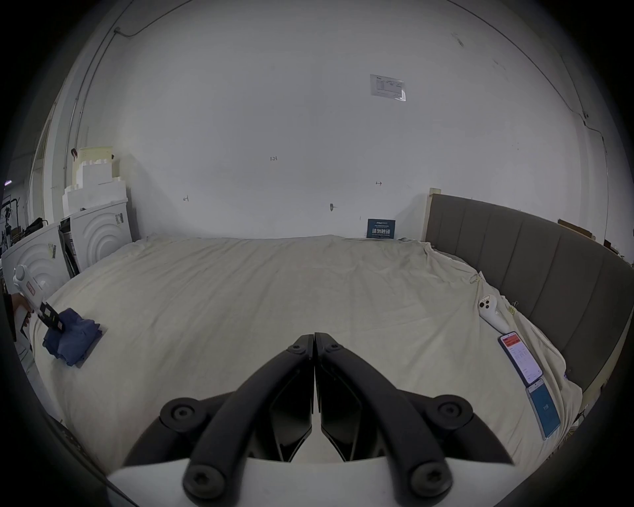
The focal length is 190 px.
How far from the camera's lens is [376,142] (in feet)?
3.039

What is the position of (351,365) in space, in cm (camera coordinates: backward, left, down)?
(-7.0, -1.4, 4.7)

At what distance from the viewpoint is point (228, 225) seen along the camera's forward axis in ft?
3.637

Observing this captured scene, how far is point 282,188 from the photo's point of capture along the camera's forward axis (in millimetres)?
1031

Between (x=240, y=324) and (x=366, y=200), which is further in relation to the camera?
(x=366, y=200)

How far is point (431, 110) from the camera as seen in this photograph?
2.674 feet

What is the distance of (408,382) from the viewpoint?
25.8 cm

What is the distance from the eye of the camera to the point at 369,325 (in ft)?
1.318

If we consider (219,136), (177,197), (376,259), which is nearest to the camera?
(376,259)

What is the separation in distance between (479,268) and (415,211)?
0.615 meters

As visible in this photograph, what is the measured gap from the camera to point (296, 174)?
1003 mm

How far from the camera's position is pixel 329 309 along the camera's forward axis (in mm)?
460

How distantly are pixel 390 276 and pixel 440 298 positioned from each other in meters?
0.190

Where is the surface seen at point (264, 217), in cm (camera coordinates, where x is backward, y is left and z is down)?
(-109.1, 31.6, -21.9)

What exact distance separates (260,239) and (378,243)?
66.4 cm

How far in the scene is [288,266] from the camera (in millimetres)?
685

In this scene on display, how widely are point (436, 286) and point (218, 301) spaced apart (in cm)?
66.8

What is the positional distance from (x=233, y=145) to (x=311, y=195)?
0.581 m

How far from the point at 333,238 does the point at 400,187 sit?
0.520 metres

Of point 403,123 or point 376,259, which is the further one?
point 403,123

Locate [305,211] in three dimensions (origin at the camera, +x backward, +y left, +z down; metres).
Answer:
(-1.078, 0.071, -0.249)

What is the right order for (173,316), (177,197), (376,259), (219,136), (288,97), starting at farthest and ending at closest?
(177,197) > (219,136) > (288,97) > (376,259) > (173,316)

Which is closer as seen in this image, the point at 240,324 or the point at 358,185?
the point at 240,324
